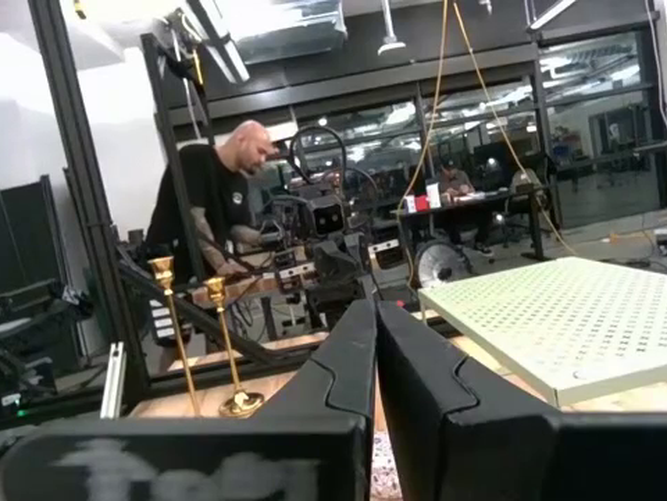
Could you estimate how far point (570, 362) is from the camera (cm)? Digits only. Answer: 30.4
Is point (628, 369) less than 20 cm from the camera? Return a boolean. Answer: false
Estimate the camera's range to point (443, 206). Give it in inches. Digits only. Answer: 162.8
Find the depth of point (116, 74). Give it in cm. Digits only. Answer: 346.4
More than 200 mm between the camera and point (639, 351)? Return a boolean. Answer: true
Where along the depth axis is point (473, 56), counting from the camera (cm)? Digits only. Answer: 434.6
